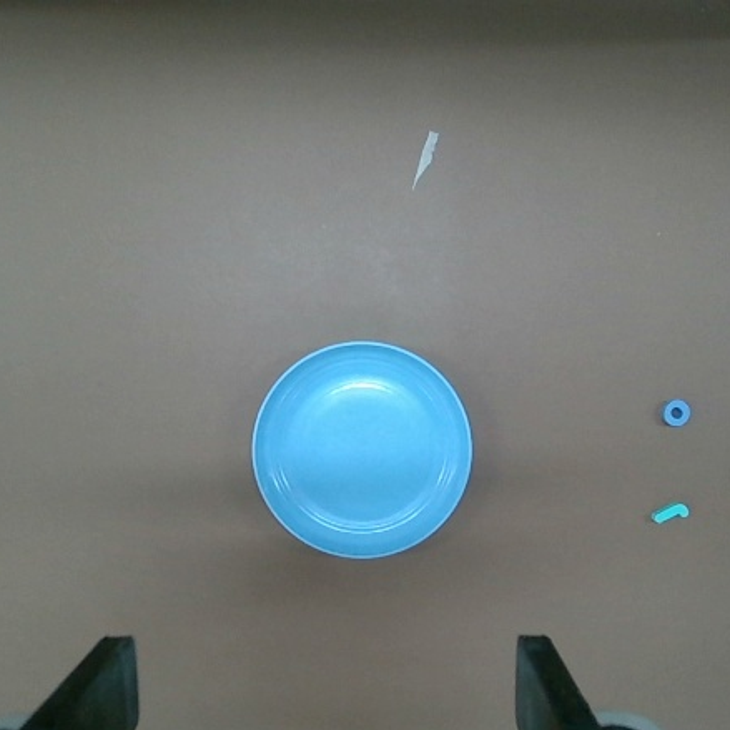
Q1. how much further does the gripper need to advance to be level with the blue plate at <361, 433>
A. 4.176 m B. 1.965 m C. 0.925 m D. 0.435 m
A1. D.

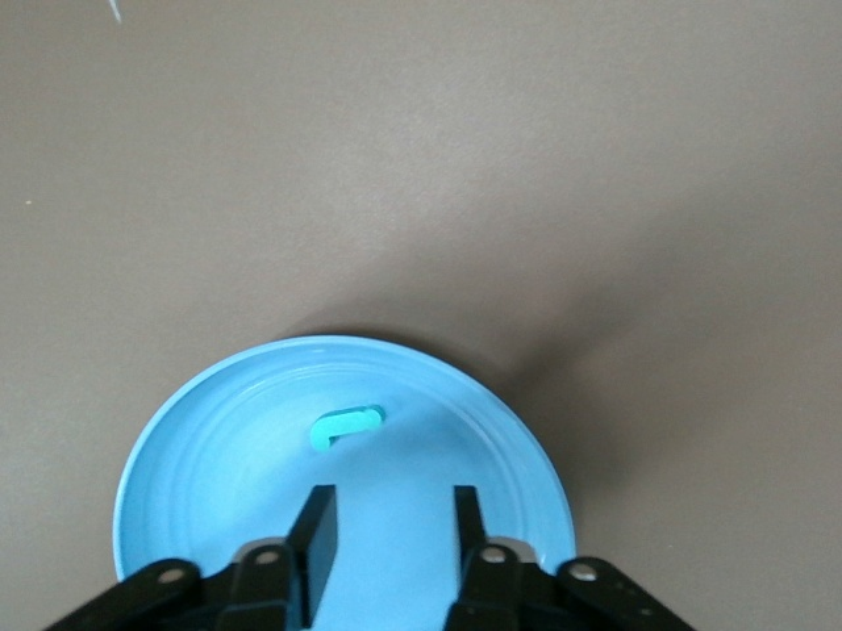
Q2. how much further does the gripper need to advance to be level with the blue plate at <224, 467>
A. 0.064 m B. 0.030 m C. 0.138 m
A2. A.

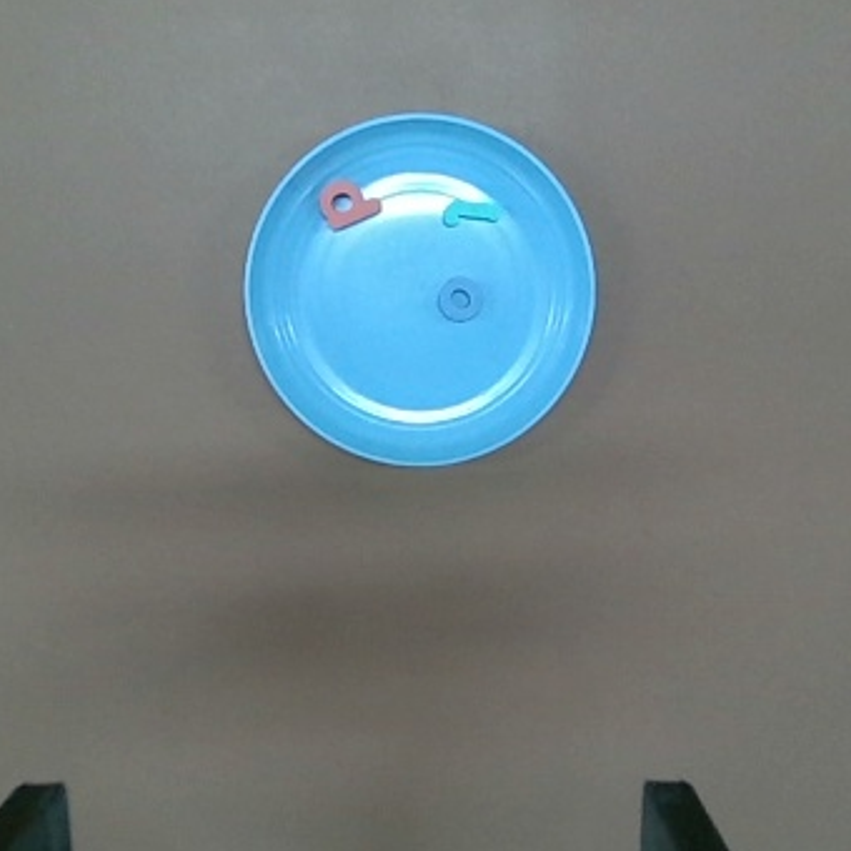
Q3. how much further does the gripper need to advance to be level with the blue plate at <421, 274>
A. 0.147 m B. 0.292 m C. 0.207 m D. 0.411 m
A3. D.

